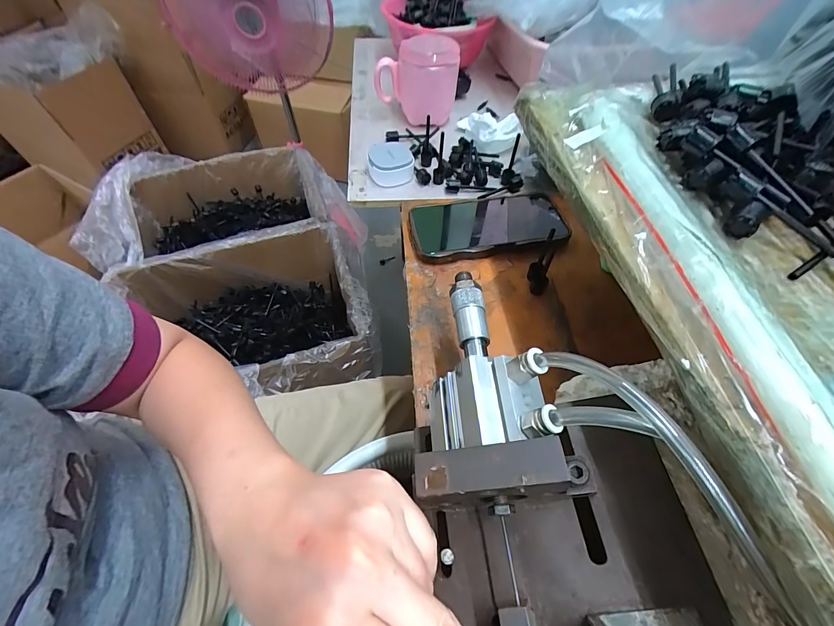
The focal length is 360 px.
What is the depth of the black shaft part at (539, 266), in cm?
34.8
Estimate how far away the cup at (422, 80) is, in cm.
49.2
